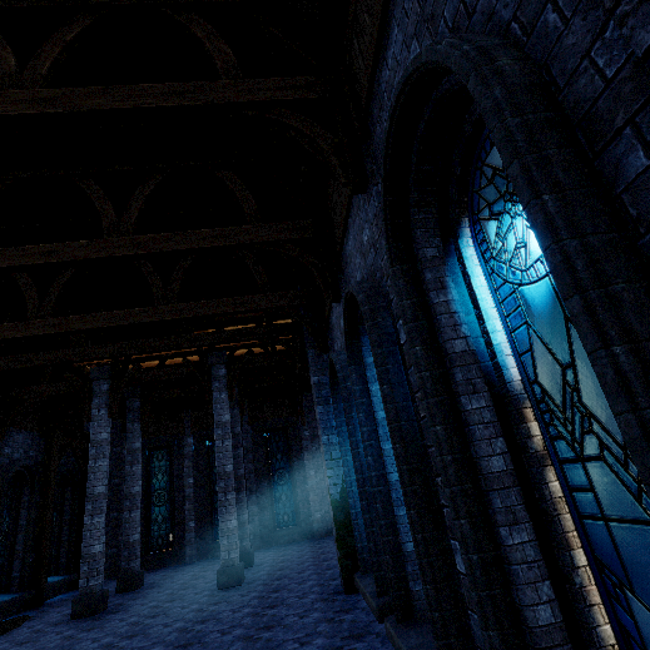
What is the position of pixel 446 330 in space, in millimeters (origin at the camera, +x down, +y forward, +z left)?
(32, 3013, -916)

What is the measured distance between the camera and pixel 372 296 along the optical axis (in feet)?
15.6

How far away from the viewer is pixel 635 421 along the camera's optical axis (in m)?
1.19

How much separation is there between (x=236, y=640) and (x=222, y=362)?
8540 mm

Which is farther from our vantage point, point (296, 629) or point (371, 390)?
point (296, 629)

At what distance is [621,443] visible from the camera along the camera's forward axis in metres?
2.08

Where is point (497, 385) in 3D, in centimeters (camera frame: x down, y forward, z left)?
(44, 299, -129)

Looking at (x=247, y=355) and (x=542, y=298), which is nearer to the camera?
(x=542, y=298)

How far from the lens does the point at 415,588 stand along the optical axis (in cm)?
500

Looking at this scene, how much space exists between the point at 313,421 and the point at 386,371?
18.1 metres

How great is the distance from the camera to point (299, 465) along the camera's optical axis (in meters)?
21.1

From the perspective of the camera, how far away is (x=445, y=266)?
3.22 m

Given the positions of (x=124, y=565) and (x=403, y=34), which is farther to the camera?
(x=124, y=565)

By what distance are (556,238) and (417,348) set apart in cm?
173

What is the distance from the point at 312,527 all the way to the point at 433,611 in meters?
18.2

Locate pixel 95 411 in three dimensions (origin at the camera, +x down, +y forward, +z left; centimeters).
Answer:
(288, 1362, 770)

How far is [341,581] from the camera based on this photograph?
32.0 feet

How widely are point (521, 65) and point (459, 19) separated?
0.88m

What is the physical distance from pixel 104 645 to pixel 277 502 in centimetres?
1242

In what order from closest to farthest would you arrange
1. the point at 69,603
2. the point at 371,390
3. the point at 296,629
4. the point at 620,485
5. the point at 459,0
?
the point at 620,485 → the point at 459,0 → the point at 371,390 → the point at 296,629 → the point at 69,603

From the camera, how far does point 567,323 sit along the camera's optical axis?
2.33 meters

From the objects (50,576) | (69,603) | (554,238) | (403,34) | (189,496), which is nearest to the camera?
(554,238)

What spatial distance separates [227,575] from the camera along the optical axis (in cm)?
1209
